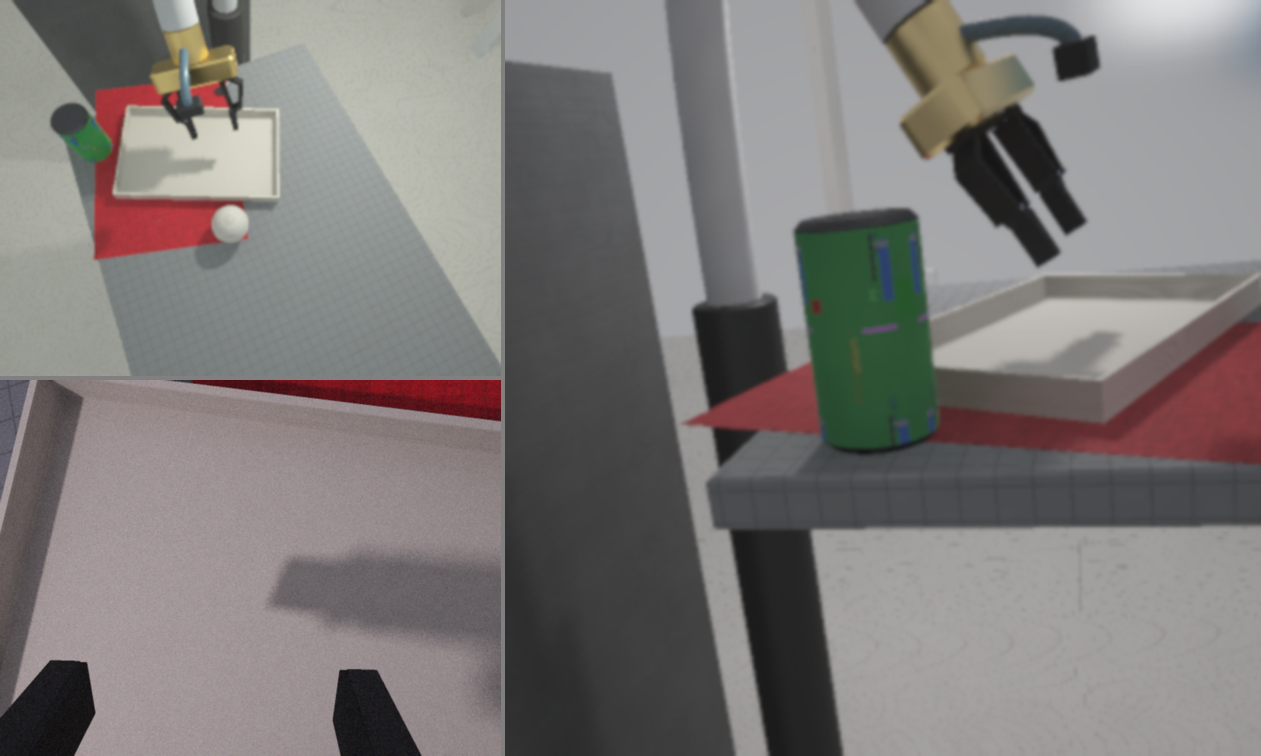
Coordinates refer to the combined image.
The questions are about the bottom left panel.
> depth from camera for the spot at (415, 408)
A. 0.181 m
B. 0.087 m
A. 0.181 m
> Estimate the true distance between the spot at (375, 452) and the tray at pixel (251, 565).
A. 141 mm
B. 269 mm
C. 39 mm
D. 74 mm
D. 74 mm
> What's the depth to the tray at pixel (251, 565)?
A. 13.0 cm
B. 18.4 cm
B. 18.4 cm
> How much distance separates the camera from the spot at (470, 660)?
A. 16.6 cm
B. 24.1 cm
A. 16.6 cm
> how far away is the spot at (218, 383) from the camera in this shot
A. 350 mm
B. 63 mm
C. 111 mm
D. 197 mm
D. 197 mm
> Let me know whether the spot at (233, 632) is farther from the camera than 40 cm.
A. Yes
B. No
B. No
